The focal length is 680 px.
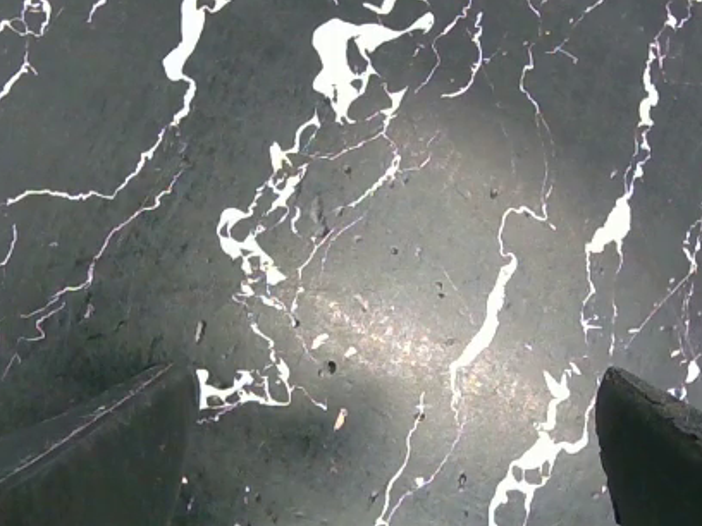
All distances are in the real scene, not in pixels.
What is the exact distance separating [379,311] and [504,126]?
9.0 centimetres

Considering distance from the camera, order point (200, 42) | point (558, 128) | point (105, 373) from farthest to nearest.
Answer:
1. point (558, 128)
2. point (200, 42)
3. point (105, 373)

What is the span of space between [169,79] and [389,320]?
0.115 m

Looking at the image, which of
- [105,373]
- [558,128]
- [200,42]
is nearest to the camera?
[105,373]

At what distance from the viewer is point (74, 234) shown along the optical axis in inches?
9.08

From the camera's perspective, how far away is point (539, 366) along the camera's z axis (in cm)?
25.3

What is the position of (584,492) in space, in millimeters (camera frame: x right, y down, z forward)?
(90, 88, 249)

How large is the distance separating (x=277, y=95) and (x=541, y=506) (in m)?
0.181

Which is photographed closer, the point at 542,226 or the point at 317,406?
the point at 317,406

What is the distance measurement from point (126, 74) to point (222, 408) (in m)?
0.119

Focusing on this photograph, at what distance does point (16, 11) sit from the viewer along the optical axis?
0.781ft

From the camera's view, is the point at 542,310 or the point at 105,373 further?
the point at 542,310

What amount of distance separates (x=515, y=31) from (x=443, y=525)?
194mm

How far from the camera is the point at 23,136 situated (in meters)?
0.232

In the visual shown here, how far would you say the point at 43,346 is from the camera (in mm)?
224

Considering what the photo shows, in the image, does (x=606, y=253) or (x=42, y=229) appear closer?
(x=42, y=229)

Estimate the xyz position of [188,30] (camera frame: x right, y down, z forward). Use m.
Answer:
(-0.057, -0.082, 0.248)

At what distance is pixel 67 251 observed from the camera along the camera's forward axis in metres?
0.229

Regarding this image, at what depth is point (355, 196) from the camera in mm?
250

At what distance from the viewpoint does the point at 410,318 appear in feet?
0.810

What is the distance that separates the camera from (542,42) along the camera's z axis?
27.4cm

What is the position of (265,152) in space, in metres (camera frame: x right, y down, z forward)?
(-0.030, -0.039, 0.246)

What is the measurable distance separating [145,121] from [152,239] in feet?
0.136
